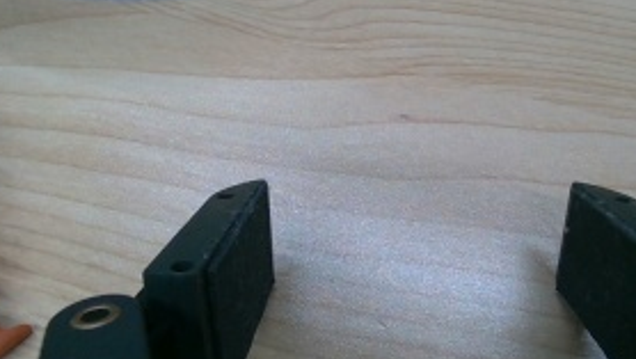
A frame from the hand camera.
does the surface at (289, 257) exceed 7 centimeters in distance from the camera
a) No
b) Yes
b
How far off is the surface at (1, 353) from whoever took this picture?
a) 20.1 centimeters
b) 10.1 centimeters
b
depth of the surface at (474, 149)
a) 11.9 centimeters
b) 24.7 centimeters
a
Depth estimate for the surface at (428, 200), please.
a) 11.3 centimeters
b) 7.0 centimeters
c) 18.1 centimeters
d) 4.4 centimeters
a
